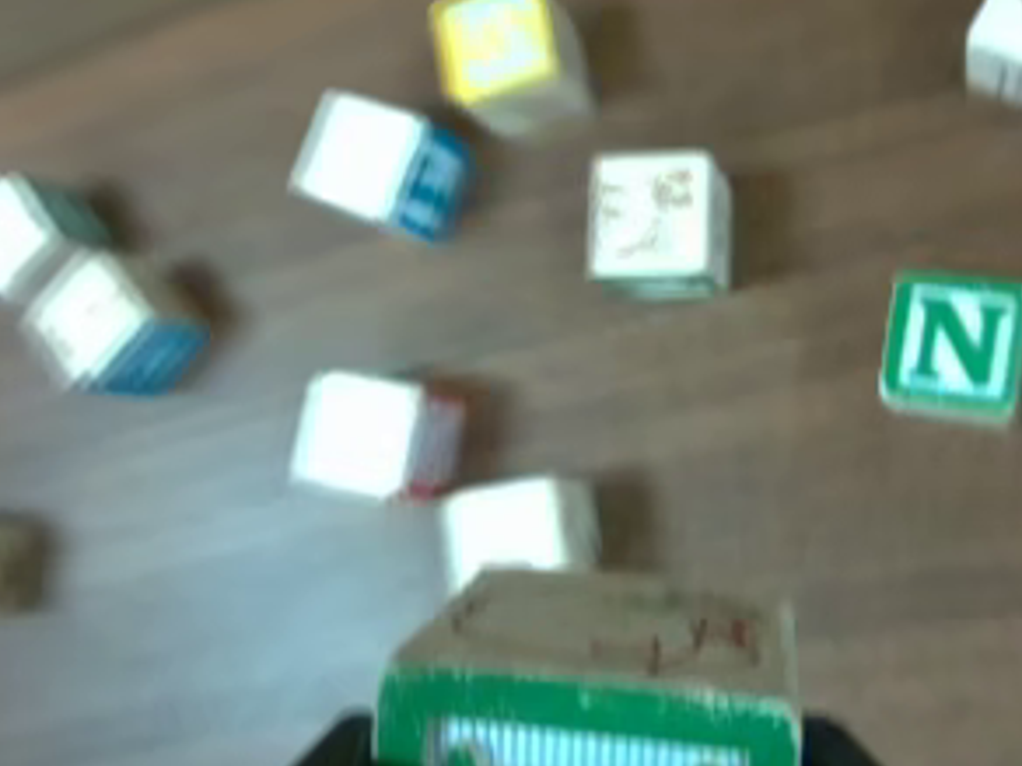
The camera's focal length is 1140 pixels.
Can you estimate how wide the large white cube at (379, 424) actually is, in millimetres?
Around 43 millimeters
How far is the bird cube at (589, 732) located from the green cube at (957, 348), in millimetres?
Around 196 millimeters
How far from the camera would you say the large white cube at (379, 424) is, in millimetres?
Around 298 millimeters
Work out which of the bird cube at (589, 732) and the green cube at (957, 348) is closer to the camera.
The bird cube
